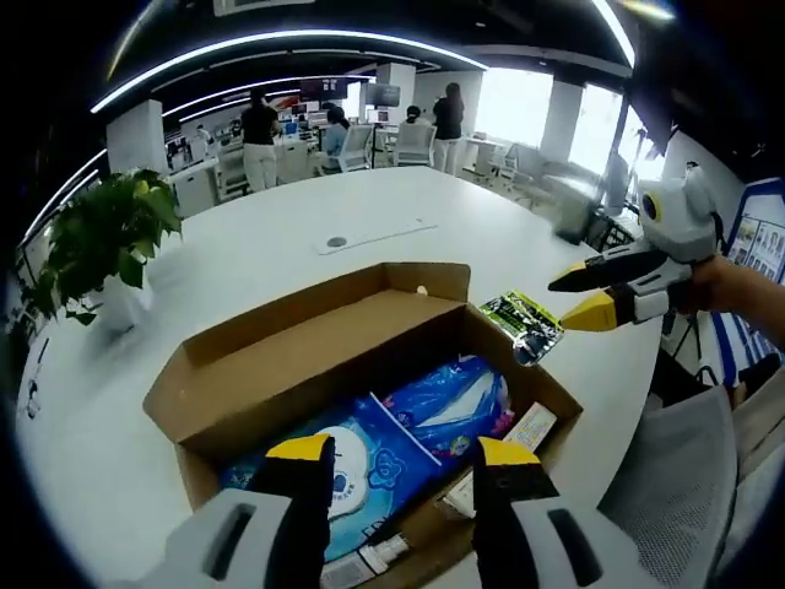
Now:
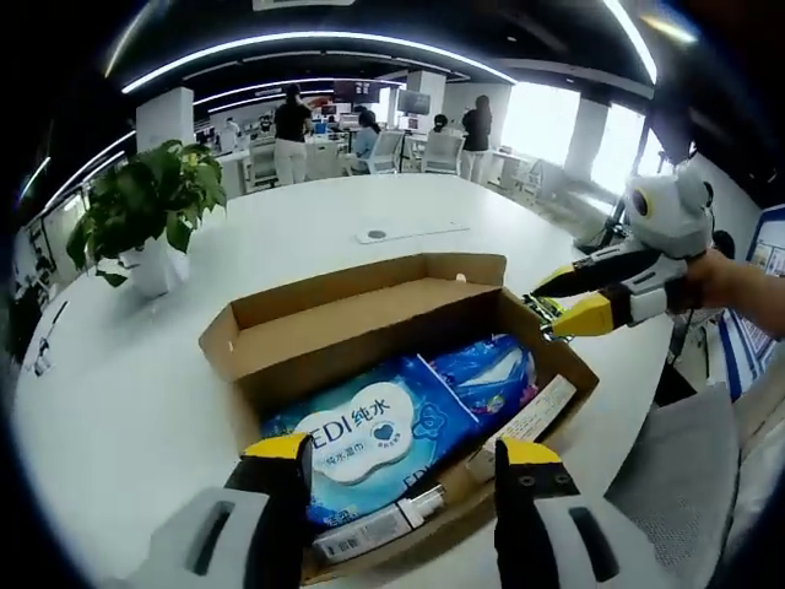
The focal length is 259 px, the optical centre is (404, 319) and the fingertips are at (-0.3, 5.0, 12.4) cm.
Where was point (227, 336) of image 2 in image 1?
[179, 384]
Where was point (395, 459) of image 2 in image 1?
[351, 510]
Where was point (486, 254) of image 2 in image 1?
[448, 263]
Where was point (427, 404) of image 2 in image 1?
[382, 450]
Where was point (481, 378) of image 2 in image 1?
[444, 415]
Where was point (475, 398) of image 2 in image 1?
[436, 440]
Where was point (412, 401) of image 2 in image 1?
[366, 447]
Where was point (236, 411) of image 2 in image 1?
[188, 471]
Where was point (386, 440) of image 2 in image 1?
[340, 492]
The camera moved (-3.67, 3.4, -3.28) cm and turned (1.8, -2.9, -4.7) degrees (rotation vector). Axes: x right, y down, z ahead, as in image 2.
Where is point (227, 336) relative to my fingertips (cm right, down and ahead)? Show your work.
In image 1: (179, 384)
Lens distortion: too large to triangulate
Estimated depth ≈ 22.1 cm
Right of the camera ≈ -18.2 cm
Down from the camera ≈ 1.7 cm
Offset = (right, down, depth) - fingertips = (-18.2, 1.7, 22.1) - (-0.3, 5.0, 12.4) = (-17.9, -3.3, 9.7) cm
Would the fingertips close on that exact spot? no
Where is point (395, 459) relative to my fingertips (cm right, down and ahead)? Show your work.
In image 1: (351, 510)
Lens distortion: too large to triangulate
Estimated depth ≈ 18.2 cm
Right of the camera ≈ -0.7 cm
Down from the camera ≈ 10.9 cm
Offset = (right, down, depth) - fingertips = (-0.7, 10.9, 18.2) - (-0.3, 5.0, 12.4) = (-0.4, 5.9, 5.8) cm
Would the fingertips close on that exact spot? no
